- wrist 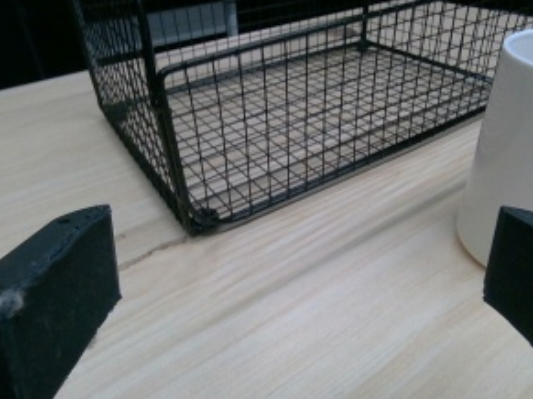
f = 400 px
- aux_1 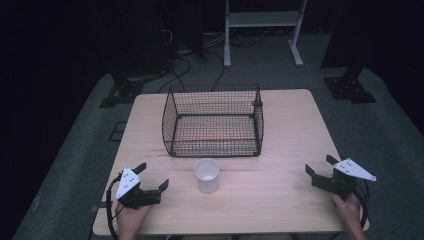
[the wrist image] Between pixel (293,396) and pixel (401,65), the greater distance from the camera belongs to pixel (401,65).
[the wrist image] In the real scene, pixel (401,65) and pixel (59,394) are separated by 41.9 cm, point to point.
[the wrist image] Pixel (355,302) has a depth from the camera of 18.4 cm.
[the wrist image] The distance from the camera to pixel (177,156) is 18.4 cm.
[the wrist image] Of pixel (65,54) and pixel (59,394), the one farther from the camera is pixel (65,54).
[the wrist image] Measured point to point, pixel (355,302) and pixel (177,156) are 10.7 cm apart.
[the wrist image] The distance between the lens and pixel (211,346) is 16.8 cm.
